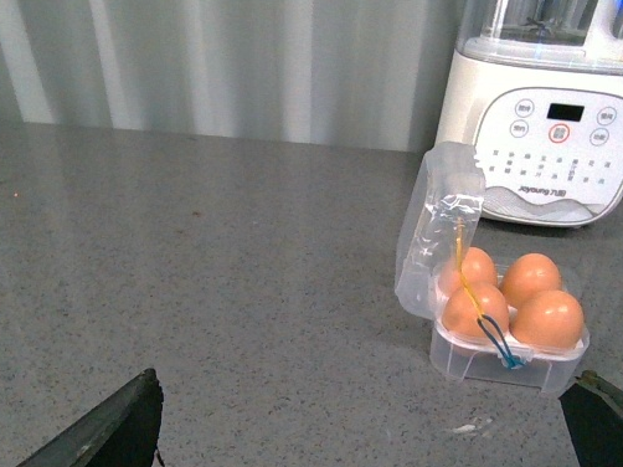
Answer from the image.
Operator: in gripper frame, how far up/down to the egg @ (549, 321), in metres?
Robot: down: 0.104 m
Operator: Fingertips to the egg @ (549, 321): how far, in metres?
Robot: 0.246 m
